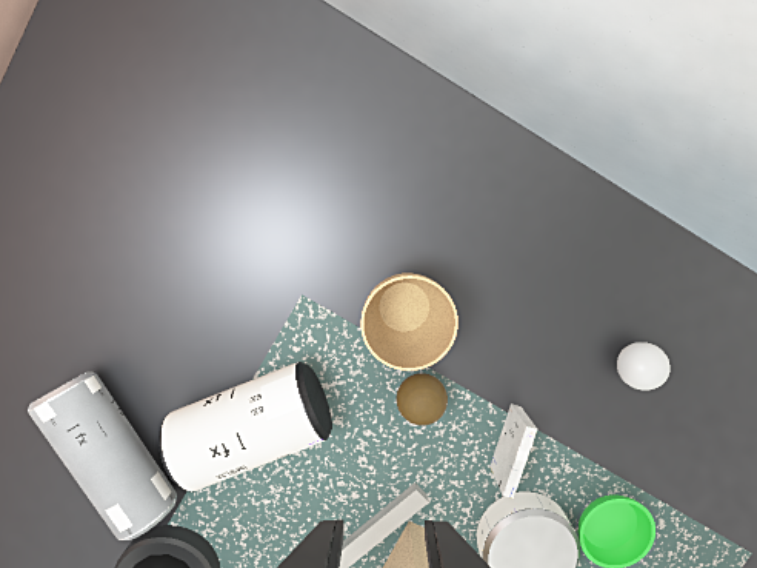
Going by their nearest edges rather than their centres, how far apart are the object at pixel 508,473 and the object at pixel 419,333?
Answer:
9 centimetres
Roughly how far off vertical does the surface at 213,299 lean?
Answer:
90 deg
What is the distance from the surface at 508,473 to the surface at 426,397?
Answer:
9 centimetres
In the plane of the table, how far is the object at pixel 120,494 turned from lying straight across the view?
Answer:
61 deg
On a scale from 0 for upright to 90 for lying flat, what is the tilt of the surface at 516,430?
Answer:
0 deg
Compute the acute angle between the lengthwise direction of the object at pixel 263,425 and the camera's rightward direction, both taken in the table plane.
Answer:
22 deg
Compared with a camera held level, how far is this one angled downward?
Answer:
81 deg
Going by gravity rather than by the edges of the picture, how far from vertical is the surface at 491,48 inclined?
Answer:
0 deg
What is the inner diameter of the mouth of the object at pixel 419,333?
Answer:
7 centimetres
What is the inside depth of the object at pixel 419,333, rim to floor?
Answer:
6 centimetres
